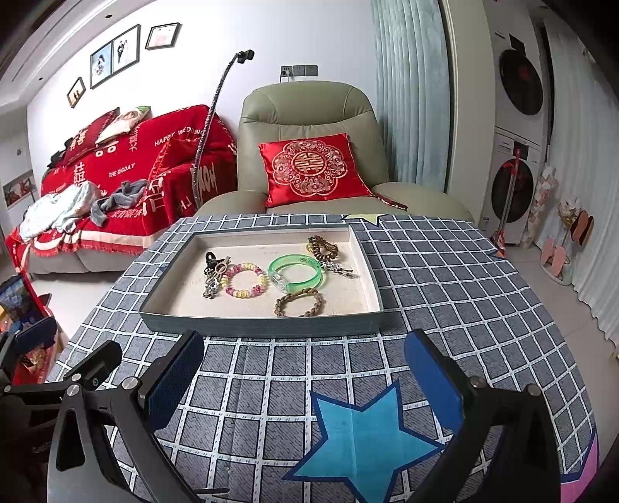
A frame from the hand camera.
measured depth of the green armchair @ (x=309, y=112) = 1.039 m
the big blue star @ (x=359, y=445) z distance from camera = 0.152 m
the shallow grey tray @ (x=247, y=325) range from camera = 0.240 m
